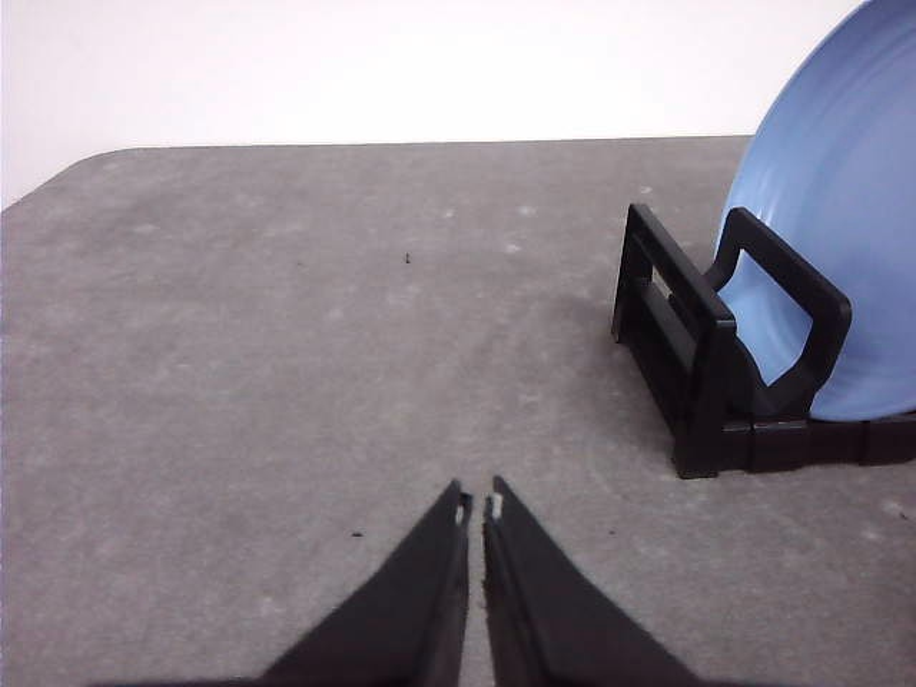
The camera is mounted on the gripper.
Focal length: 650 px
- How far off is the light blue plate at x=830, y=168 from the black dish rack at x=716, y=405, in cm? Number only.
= 16.0
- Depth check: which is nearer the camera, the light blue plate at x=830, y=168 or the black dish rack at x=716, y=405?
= black dish rack
